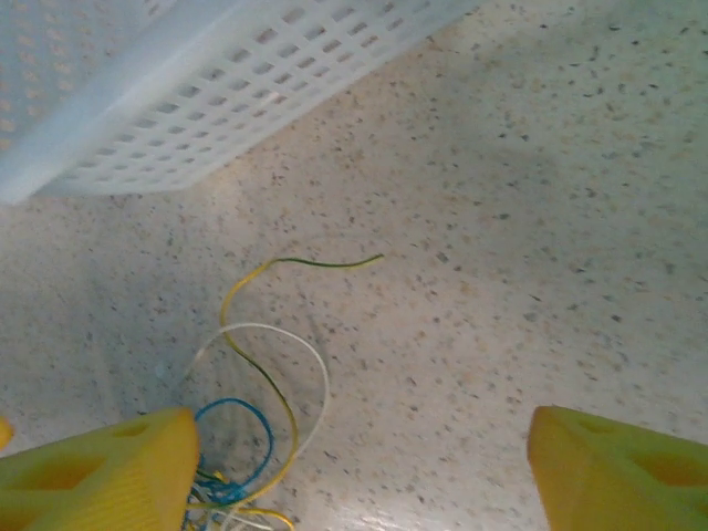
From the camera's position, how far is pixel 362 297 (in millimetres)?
188

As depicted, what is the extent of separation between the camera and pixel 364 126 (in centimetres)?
19.5

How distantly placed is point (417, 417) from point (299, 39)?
0.469ft

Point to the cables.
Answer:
(227, 481)

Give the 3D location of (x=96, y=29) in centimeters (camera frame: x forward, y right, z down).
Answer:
(24.3, -14.7, -13.6)

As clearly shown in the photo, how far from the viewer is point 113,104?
0.108m

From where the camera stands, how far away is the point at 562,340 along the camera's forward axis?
0.154m

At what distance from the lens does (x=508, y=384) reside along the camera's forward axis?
0.525 ft

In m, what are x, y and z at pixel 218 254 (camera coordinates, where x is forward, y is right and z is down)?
(0.225, -0.071, -0.008)

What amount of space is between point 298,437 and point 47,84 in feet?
0.679

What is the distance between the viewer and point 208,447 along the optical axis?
0.217 m

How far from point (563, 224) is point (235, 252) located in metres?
0.151

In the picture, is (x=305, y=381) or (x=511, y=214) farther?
(x=305, y=381)

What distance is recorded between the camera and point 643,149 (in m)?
0.148

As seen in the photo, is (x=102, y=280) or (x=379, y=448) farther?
(x=102, y=280)

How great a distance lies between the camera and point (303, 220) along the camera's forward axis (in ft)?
0.670

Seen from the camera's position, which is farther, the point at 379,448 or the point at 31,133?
the point at 379,448
